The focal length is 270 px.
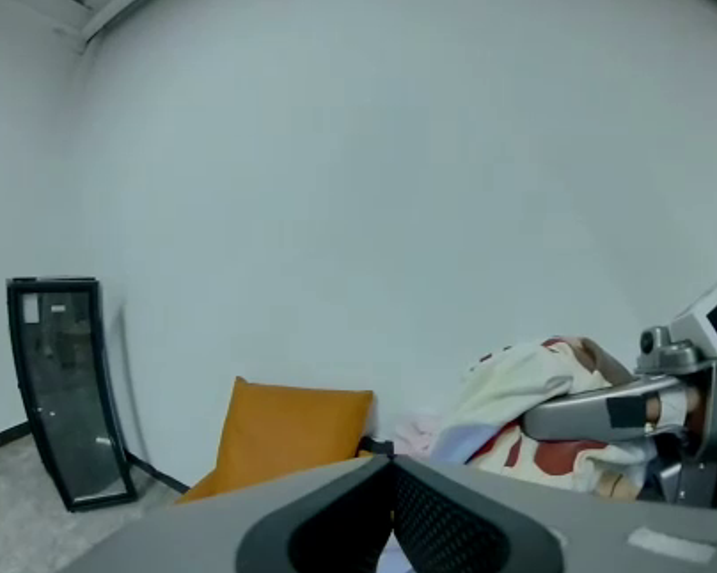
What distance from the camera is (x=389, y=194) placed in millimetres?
670

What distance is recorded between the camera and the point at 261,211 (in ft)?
2.583

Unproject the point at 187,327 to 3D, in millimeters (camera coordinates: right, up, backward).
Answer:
(-609, -126, -885)

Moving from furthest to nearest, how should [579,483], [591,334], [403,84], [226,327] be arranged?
1. [226,327]
2. [403,84]
3. [591,334]
4. [579,483]

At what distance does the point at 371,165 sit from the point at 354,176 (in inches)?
2.10

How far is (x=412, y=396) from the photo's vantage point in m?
0.647

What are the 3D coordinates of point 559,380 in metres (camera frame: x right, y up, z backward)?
(0.129, -0.058, -0.135)

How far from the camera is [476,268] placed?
1.955ft

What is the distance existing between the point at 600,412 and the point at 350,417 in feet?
1.895

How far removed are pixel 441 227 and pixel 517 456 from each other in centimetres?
56.3

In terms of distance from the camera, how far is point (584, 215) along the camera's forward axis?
505 millimetres

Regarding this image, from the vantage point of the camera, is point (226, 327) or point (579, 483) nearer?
point (579, 483)

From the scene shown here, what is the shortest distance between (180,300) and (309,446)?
0.696 metres

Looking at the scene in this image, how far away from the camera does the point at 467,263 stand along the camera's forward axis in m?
0.603

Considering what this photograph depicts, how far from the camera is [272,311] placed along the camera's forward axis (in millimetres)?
777

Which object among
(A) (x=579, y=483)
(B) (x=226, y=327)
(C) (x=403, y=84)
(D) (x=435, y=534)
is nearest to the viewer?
(D) (x=435, y=534)

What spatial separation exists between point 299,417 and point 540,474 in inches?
23.30

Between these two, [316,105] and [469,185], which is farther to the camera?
[316,105]

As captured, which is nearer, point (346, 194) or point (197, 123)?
point (346, 194)

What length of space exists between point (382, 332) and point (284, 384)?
344 millimetres

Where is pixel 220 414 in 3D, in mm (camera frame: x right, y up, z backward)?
(-504, -435, -854)

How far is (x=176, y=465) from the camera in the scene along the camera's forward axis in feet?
3.174

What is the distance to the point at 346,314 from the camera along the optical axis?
0.704 m
